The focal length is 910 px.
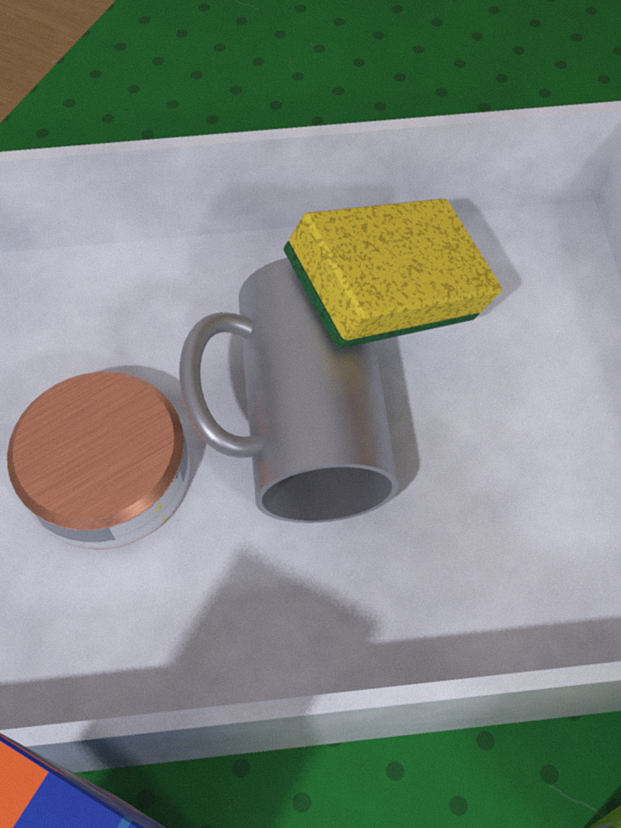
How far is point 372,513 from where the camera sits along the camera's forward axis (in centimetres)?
45.6

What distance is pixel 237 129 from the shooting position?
58.6cm

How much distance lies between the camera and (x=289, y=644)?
1.396ft

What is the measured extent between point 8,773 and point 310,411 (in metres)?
0.222

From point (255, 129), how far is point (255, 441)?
260 millimetres

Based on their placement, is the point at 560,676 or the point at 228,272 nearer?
the point at 560,676

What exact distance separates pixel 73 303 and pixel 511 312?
249 millimetres

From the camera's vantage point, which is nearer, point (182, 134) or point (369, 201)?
point (369, 201)

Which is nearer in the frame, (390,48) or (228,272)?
(228,272)

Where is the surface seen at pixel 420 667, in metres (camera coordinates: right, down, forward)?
(0.051, 0.117, 0.420)

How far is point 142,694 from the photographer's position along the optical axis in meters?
0.415

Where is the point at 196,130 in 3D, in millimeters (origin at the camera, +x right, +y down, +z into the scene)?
(-73, -182, 586)

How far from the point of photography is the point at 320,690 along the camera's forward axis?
416 mm

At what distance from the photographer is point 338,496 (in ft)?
1.498

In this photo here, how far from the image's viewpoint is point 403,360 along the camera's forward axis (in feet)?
1.638

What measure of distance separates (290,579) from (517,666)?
4.45 inches

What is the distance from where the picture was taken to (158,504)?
432 mm
